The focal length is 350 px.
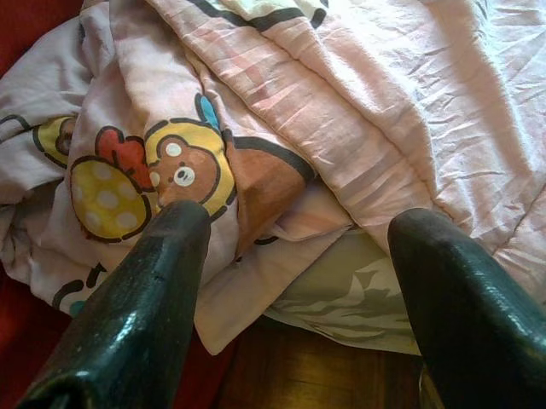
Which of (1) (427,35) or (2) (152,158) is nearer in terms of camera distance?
(2) (152,158)

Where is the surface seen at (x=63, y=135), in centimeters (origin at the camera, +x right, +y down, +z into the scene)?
(-17.9, -6.0, 28.8)

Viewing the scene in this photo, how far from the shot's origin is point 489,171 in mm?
245

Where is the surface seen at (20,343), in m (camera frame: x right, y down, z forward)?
(-0.245, 0.132, 0.330)

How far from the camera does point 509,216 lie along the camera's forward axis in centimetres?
23.7

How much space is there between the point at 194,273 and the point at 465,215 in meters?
0.221

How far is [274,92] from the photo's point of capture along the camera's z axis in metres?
0.250

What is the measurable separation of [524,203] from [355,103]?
13.7 centimetres

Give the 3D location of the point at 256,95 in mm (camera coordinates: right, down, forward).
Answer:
(-13, -82, 250)

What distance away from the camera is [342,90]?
0.805ft

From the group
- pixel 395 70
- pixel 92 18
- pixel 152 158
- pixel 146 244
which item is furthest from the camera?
pixel 92 18

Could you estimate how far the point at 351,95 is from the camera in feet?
0.799

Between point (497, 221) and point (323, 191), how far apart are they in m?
0.123

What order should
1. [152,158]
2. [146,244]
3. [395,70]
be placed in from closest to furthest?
[146,244] < [152,158] < [395,70]

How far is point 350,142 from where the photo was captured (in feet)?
0.803

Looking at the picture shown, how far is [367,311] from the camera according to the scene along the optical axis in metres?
0.320

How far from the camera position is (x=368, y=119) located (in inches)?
9.60

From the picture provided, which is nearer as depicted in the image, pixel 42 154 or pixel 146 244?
pixel 146 244

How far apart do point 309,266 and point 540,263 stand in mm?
164

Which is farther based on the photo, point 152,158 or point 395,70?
point 395,70

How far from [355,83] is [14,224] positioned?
31.6 cm

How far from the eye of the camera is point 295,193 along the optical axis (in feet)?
0.821

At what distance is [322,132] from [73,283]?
0.248 meters
